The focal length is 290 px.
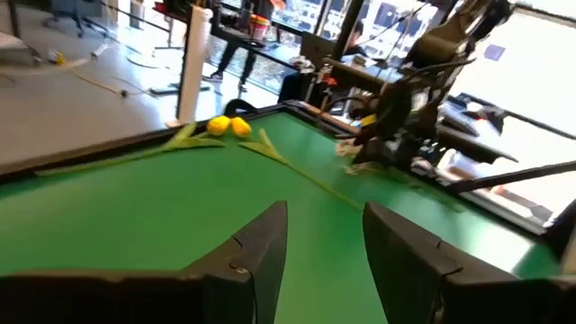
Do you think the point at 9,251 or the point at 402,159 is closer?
the point at 9,251

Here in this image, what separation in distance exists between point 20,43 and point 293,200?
3117 mm

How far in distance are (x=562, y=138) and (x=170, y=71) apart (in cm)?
414.2

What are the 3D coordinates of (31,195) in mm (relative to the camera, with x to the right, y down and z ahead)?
(-313, 37, 348)

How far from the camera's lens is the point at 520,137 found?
288.8 cm

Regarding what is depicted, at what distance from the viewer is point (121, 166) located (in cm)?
44.3

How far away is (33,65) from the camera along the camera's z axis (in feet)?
8.304

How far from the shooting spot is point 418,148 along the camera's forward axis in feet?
2.413

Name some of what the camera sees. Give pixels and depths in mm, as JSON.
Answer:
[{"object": "yellow tulips", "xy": [219, 125], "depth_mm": 603}]

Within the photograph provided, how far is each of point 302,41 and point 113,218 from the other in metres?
2.359

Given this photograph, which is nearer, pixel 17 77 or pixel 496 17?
pixel 496 17

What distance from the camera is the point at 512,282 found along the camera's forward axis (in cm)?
4.4

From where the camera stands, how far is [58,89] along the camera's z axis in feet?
7.610

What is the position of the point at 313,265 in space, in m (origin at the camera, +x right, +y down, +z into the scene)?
(0.030, 0.135, 0.389)

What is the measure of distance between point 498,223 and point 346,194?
392mm

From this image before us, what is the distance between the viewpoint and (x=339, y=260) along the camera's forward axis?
412 millimetres

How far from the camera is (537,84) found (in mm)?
2776

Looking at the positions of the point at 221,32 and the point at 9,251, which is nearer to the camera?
the point at 9,251
